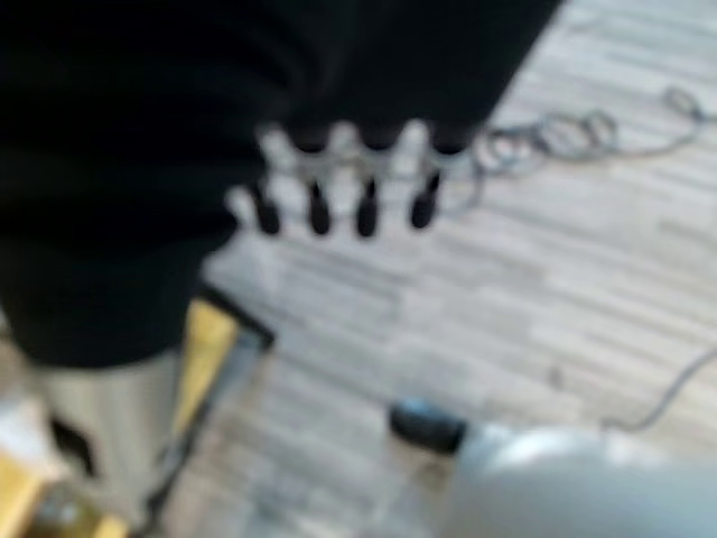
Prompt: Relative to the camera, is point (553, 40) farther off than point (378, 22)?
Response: Yes.

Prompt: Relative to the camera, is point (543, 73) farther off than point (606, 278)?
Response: Yes.

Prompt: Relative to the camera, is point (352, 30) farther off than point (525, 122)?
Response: No.

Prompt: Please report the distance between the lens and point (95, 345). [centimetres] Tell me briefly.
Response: 9.4 centimeters, roughly.

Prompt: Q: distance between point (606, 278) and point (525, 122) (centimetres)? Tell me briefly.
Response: Best guess: 38.6 centimeters.

